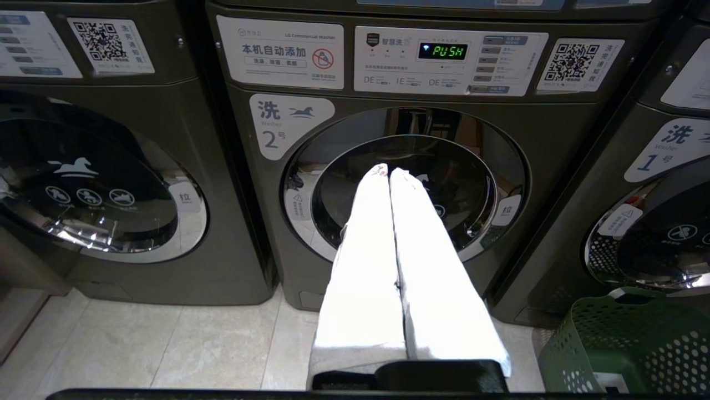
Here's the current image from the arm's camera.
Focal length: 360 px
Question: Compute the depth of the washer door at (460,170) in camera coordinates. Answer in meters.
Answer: Roughly 0.735m.

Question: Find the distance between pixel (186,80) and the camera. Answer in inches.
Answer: Roughly 24.4in.

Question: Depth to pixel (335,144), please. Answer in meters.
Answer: Roughly 0.685m.

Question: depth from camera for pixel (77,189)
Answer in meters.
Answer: Roughly 0.819m.

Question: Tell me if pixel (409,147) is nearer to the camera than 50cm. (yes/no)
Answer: No.

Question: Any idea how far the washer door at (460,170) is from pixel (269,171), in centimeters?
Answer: Roughly 38.5cm.

